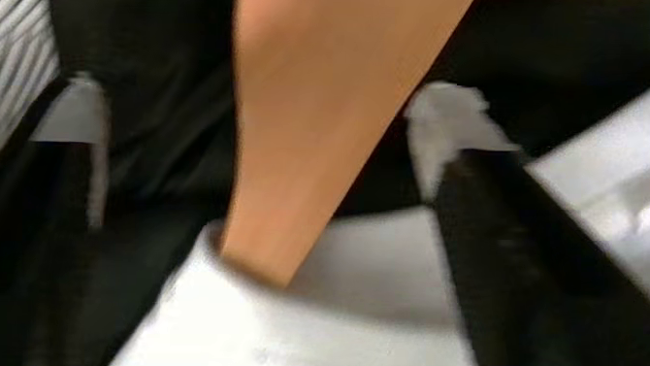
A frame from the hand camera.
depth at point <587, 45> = 145 millimeters.
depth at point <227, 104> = 143 millimeters.
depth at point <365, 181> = 152 millimeters.
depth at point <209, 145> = 148 millimeters.
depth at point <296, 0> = 105 millimeters.
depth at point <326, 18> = 106 millimeters.
